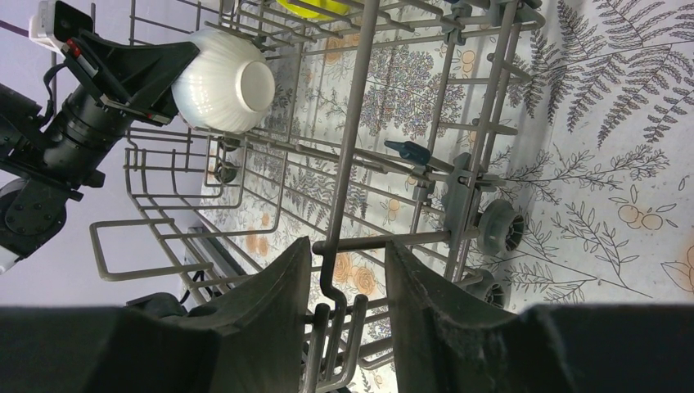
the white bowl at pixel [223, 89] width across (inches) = 3.6
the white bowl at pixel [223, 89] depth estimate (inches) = 14.1
